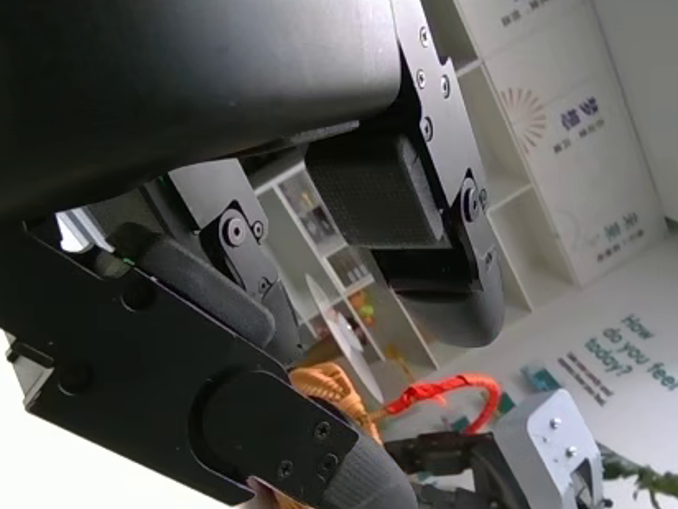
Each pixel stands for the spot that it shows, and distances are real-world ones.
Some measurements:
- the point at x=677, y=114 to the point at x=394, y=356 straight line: 229 cm
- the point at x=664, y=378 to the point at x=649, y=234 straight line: 128 cm
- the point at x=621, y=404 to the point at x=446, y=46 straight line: 239 cm
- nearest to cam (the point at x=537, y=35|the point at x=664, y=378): the point at x=664, y=378
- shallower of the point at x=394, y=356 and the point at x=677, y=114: the point at x=677, y=114
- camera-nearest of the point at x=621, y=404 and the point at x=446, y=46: the point at x=621, y=404
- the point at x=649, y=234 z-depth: 416 cm
